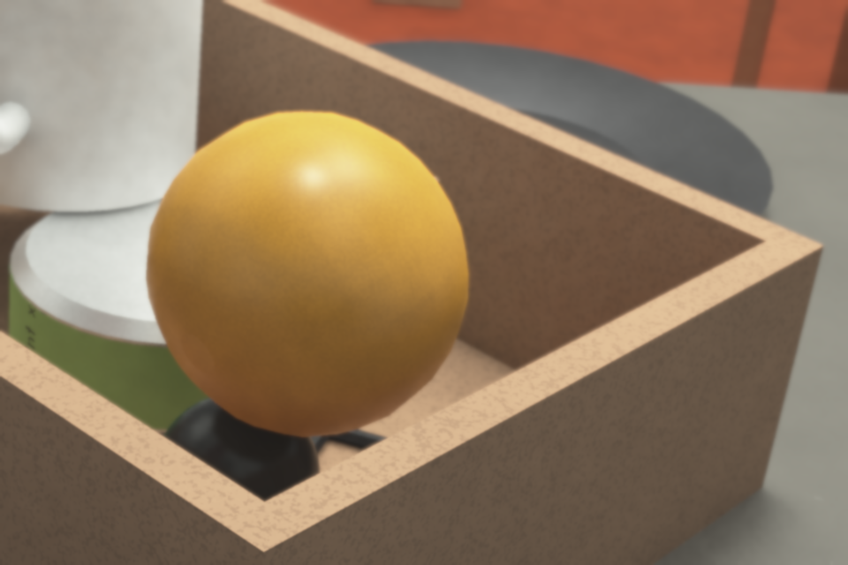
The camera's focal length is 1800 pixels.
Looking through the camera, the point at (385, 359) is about 15 inches away.
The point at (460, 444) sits 14 inches from the camera.
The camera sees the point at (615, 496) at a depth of 17 inches.
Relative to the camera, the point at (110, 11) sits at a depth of 19 inches.
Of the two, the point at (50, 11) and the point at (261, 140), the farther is the point at (50, 11).
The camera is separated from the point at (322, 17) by 100 inches.
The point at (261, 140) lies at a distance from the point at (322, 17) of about 86 inches.
